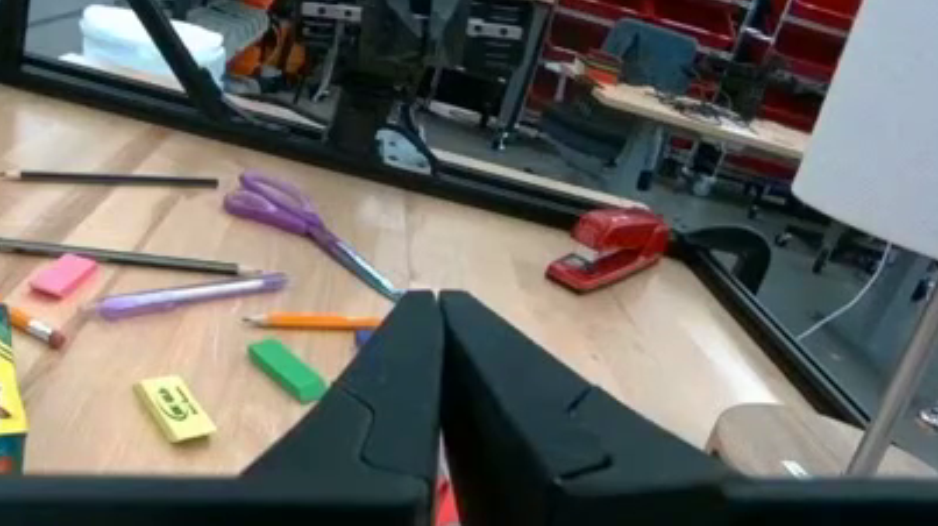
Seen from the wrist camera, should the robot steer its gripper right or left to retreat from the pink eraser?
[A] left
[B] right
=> B
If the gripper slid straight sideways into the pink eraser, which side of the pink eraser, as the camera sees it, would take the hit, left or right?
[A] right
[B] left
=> A
